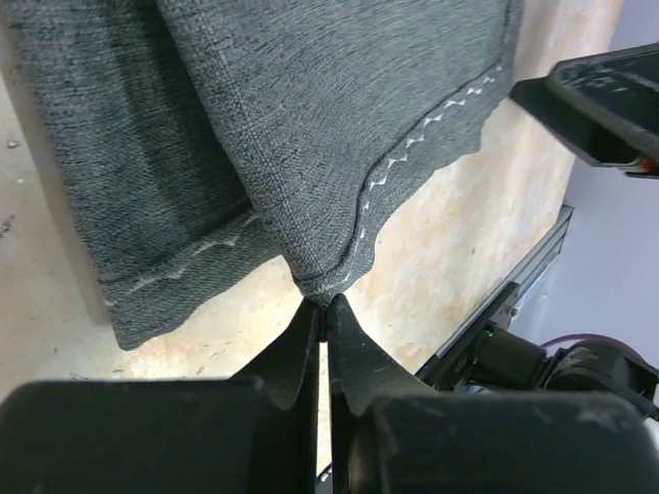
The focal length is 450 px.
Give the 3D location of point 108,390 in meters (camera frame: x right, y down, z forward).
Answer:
(-0.017, 0.011, 0.033)

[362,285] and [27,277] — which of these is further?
[362,285]

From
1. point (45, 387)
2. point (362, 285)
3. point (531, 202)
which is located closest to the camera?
point (45, 387)

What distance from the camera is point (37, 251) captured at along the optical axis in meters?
0.111

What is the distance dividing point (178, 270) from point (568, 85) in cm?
22.1

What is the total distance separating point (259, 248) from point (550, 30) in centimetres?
30.5

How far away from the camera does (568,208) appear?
2.117 ft

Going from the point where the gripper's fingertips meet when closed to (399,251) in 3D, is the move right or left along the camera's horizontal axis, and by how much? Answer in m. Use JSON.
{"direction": "right", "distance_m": 0.043}

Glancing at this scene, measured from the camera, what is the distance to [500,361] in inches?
16.87

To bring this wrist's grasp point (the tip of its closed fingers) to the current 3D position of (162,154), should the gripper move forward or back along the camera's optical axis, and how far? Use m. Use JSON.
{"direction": "back", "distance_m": 0.027}

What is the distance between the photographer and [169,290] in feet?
0.443

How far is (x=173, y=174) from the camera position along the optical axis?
0.414 feet

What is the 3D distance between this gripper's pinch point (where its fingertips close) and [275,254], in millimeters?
32

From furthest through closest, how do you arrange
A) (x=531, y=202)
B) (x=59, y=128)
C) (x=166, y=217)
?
(x=531, y=202)
(x=166, y=217)
(x=59, y=128)

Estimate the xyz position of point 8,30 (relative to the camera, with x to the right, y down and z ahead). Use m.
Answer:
(-0.067, -0.045, 0.091)

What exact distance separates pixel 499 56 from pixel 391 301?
0.536ft

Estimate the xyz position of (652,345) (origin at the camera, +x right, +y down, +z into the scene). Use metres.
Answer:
(0.474, 0.144, 0.651)

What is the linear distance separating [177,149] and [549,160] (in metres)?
0.437

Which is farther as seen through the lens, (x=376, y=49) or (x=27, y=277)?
(x=376, y=49)

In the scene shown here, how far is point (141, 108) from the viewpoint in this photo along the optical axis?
0.375ft

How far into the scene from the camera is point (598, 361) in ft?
1.258

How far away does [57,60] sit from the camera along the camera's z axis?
0.317 ft

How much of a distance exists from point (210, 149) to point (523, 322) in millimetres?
612

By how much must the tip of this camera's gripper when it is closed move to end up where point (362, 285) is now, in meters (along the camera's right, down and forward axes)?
(0.020, 0.002, 0.099)

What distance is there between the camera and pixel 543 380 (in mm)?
406

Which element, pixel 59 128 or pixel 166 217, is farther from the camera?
pixel 166 217
